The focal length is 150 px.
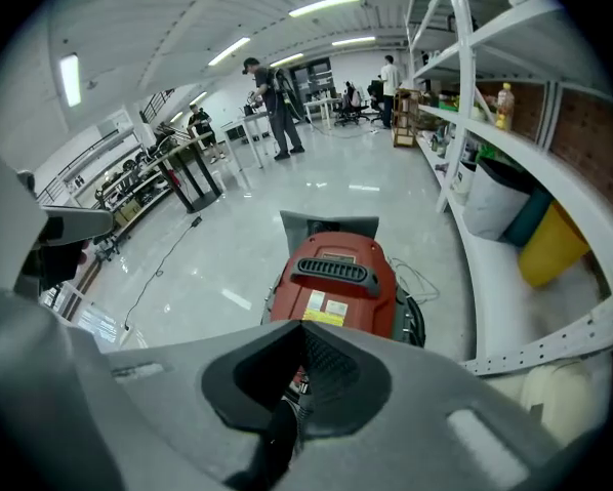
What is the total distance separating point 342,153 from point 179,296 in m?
2.315

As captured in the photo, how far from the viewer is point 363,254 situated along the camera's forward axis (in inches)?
9.97

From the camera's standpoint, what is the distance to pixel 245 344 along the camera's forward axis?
7.0 centimetres

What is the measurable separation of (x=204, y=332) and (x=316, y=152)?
245.5 centimetres

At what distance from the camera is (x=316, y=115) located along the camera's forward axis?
14.862 feet

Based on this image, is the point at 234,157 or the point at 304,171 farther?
the point at 234,157

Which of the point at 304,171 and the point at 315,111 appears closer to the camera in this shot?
the point at 304,171

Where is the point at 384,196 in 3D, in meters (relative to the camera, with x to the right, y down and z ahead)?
(0.588, -0.367, 1.067)

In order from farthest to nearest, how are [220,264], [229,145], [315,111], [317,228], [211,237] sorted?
[315,111] > [229,145] > [211,237] > [220,264] > [317,228]

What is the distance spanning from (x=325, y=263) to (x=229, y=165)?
3576 mm

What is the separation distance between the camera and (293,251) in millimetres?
500

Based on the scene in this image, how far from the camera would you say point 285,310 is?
24.1 cm

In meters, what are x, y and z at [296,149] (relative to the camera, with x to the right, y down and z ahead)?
(-0.149, -1.531, 2.227)

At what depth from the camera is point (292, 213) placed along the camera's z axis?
1.392 ft

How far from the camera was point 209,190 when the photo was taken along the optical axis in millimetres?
2064

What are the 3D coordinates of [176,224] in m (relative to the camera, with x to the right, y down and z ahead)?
(-1.592, -0.250, 1.565)

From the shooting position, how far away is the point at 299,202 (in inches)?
48.35

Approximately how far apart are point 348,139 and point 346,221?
2.743 metres

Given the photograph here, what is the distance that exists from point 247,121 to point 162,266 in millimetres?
2000

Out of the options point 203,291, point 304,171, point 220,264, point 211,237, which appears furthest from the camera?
point 304,171

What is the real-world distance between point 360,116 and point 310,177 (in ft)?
13.606

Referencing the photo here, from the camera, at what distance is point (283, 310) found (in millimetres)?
242

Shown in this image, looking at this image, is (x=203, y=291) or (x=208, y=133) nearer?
(x=203, y=291)
